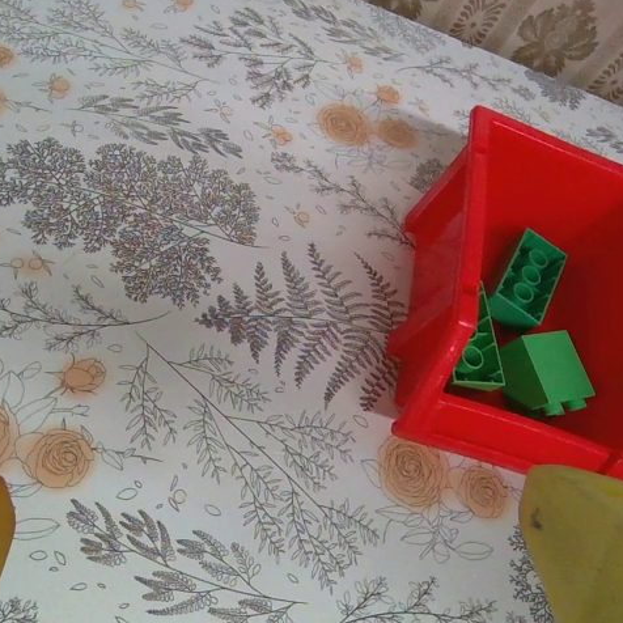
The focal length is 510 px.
Taking the gripper as zero, is the green lego at 546,380's sideways error toward the camera's right or left?
Answer:
right
From the camera's view, to which side is the green brick at 477,371 displaced from the gripper, right or left?
Answer:
right
On which side should I place a label so it stays clear of the green lego at 546,380, right or left?
Answer:
left
